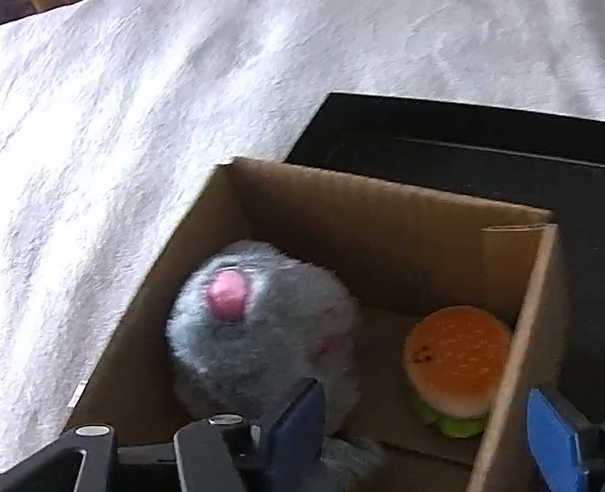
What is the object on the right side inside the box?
A toy hamburger
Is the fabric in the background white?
Yes, it's white.
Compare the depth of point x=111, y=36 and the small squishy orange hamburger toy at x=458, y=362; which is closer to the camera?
small squishy orange hamburger toy at x=458, y=362
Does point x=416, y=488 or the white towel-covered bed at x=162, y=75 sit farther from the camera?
white towel-covered bed at x=162, y=75
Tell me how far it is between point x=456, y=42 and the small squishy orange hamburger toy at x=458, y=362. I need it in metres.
0.282
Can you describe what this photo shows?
An open cardboard box holds a fuzzy grey plush toy with a pink nose and a small toy hamburger. A black tray-like object sits behind the box, and white fabric covers the surface around them. Parts of a gripper with blue pads show along the bottom edge.
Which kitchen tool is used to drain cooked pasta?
A colander
